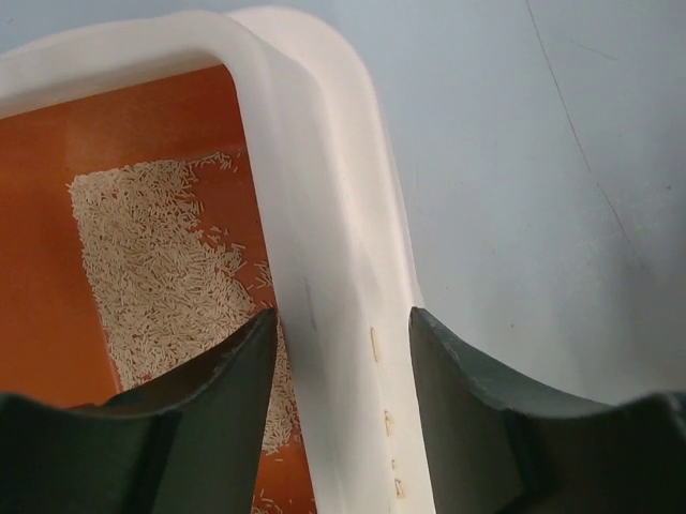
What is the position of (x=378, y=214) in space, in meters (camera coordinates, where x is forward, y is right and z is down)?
(0.186, 0.014, -0.020)

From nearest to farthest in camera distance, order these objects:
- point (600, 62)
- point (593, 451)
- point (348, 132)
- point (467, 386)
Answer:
1. point (593, 451)
2. point (467, 386)
3. point (348, 132)
4. point (600, 62)

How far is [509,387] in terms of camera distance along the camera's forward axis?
0.267ft

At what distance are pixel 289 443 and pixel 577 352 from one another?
8.70 inches

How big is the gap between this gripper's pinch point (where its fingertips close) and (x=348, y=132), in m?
0.079

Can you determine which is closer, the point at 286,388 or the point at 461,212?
the point at 461,212

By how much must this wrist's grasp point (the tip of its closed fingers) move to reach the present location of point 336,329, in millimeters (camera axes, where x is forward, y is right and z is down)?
(5, -2, 8)

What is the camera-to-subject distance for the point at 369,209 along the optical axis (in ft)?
0.606

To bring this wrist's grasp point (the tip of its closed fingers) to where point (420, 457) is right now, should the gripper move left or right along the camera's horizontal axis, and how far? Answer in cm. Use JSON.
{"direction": "right", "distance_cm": 3.7}

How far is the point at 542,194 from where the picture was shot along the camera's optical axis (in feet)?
0.882

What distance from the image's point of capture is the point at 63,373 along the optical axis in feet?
0.998

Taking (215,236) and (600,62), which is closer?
(600,62)

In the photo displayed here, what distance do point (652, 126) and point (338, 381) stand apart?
24.8 cm

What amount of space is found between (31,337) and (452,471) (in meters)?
0.313

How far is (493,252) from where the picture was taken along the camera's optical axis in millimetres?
280

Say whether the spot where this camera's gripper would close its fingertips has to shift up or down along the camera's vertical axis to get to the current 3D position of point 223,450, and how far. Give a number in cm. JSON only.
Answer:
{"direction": "down", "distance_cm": 2.1}

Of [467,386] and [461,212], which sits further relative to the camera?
[461,212]

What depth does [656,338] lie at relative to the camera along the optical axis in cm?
27.2

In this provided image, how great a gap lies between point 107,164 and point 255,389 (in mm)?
264

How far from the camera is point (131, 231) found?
0.318 m

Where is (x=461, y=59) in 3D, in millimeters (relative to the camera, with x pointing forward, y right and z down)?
(258, 71, -125)

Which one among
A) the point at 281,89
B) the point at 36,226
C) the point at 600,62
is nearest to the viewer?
the point at 281,89

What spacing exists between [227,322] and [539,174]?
24.2cm

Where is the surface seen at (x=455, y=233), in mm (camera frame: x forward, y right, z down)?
(281, 73, -18)

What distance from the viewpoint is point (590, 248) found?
270mm

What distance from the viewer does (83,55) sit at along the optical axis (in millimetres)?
148

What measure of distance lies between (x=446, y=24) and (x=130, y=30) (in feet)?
0.618
